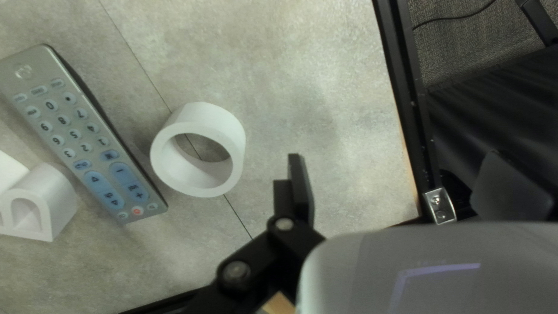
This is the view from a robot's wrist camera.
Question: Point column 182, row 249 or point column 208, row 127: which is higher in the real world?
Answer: point column 208, row 127

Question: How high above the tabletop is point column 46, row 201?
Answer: 37 millimeters

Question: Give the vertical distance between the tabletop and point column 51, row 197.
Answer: 30 millimeters

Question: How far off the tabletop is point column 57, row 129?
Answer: 26 millimeters

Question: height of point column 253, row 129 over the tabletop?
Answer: 0 millimeters

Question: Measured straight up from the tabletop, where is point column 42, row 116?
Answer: 27 millimeters

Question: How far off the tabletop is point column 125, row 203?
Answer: 20 millimeters

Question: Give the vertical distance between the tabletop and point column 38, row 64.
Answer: 28 millimeters

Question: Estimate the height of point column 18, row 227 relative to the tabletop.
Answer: 38 millimeters

